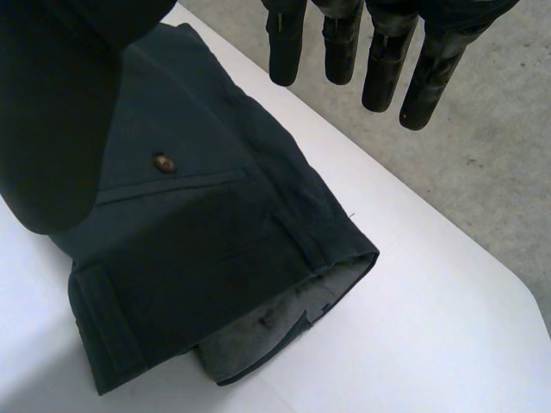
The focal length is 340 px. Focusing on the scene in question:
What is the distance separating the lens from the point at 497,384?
1.116 ft

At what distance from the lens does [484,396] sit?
316mm

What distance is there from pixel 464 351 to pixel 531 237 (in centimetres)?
37.0

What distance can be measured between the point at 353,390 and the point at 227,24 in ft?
2.343

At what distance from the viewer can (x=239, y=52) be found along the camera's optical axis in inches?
27.93

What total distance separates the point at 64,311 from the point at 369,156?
1.958 feet

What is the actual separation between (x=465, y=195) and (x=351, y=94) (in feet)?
0.930

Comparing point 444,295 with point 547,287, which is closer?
point 444,295

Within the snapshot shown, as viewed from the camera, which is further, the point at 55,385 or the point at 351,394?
the point at 351,394

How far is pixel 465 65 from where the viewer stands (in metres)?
0.554

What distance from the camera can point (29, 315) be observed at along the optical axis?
0.169 meters

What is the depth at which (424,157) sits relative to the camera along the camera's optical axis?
0.631 meters

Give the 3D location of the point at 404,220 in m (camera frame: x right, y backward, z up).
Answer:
(0.202, -0.518, -0.026)

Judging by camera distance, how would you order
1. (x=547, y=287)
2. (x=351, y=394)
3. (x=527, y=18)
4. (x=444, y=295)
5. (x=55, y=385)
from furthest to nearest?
1. (x=547, y=287)
2. (x=527, y=18)
3. (x=444, y=295)
4. (x=351, y=394)
5. (x=55, y=385)

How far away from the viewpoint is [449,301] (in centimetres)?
40.8

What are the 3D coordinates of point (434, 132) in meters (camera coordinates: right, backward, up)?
(0.292, -0.608, 0.128)

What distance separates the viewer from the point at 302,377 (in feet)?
0.742
